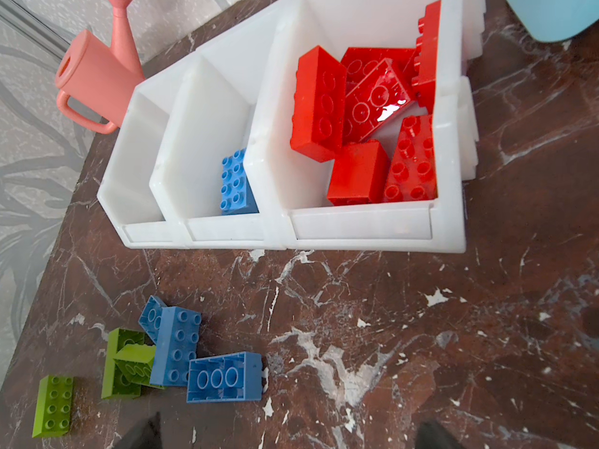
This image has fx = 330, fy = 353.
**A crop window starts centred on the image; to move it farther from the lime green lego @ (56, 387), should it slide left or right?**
Right

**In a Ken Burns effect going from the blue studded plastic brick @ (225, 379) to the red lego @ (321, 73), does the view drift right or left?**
Right

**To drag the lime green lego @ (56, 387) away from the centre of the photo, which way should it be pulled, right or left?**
Left

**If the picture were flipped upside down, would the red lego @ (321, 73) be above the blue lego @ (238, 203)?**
No

